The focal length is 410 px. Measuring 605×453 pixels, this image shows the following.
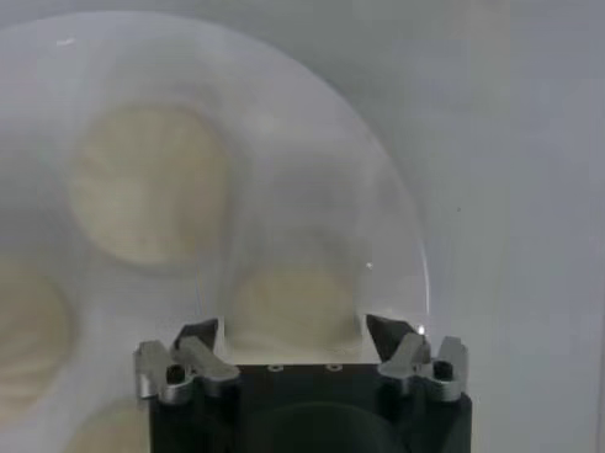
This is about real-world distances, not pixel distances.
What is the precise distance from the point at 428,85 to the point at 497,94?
0.057m

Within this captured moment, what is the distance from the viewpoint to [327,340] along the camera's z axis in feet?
0.809

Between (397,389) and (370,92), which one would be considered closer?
(397,389)

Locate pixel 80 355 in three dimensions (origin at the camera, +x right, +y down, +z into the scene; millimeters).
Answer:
(-117, 68, 205)

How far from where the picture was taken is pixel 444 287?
284mm

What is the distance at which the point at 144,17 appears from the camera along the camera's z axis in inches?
8.27

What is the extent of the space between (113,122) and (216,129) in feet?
0.171

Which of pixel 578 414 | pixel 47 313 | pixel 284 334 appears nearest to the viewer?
pixel 47 313

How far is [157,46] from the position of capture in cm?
19.5

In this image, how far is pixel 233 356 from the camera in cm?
23.1

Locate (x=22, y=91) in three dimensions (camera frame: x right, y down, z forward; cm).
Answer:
(-13.0, -6.3, 18.0)

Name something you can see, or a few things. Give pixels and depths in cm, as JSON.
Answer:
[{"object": "plate", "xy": [397, 235], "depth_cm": 24.3}]

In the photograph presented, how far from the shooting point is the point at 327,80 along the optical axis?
0.832 ft

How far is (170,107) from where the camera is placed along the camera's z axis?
0.684 ft

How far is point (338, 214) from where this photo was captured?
0.241 meters

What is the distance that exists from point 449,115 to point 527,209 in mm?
94

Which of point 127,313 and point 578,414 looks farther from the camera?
point 578,414

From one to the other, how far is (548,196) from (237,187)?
236 millimetres
